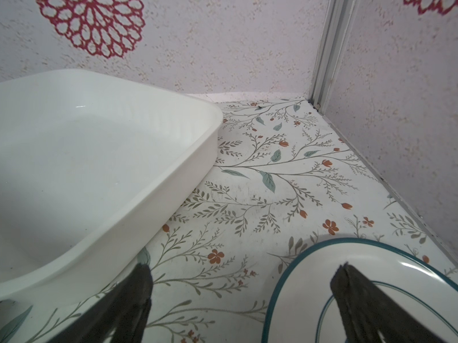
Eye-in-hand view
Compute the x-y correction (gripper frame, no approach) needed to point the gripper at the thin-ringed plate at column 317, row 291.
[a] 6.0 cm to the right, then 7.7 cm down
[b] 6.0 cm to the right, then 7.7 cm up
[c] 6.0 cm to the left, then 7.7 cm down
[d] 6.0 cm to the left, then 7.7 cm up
a
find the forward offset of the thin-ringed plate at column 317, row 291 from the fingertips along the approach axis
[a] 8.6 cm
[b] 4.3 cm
b
